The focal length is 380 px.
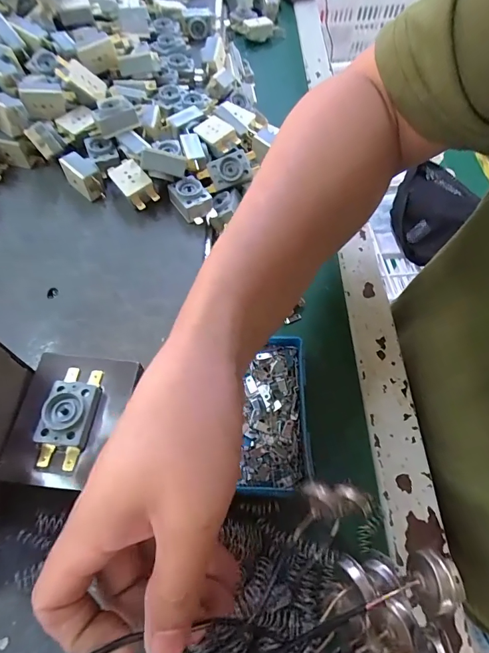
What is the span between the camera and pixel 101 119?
0.35 m

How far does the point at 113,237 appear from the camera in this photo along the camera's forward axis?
33.1 cm

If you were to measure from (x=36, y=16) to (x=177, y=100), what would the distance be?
19.4 centimetres

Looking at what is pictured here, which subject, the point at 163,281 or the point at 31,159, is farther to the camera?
the point at 31,159

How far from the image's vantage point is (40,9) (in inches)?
16.32

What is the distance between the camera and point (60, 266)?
0.32 metres

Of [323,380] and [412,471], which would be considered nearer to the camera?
[412,471]

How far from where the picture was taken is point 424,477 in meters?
0.27

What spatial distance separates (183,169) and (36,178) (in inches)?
5.88

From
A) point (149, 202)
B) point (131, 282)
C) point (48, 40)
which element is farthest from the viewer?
point (48, 40)

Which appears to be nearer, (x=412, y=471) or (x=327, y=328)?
(x=412, y=471)

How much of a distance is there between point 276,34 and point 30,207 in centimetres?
46.0

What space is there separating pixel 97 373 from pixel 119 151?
227 millimetres

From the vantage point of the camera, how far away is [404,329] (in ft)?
1.19

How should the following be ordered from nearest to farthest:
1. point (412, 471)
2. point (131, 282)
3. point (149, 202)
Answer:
1. point (412, 471)
2. point (131, 282)
3. point (149, 202)

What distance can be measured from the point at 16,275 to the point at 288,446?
0.849 ft

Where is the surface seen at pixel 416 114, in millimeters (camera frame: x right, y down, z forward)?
(104, -128, 229)

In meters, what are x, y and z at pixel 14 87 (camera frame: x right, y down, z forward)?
(-0.214, -0.222, 0.353)

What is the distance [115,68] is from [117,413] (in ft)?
1.23

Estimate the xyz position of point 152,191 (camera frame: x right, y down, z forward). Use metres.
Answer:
(-0.081, -0.119, 0.335)

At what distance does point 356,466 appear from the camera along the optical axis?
31.9 centimetres

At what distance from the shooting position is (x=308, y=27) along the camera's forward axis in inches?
24.27

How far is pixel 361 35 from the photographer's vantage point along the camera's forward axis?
1.06 m
